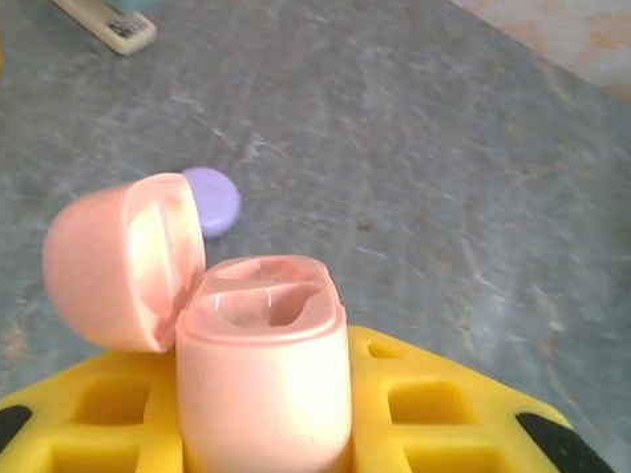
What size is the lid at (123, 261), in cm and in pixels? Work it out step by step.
Real size ≈ 2.0 cm
Edge pixels: (123, 185), (123, 348)
Apparent size = 348 − 185 = 163 px
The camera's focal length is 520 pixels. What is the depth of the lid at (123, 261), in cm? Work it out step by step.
Depth = focal length × real size ÷ apparent size = 520 × 2.0 ÷ 163 = 6.4 cm
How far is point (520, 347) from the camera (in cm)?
35.7
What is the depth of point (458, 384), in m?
0.067
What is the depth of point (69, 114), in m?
0.371
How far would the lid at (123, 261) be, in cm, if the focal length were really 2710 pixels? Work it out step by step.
Depth = focal length × real size ÷ apparent size = 2710 × 2.0 ÷ 163 = 33.3 cm
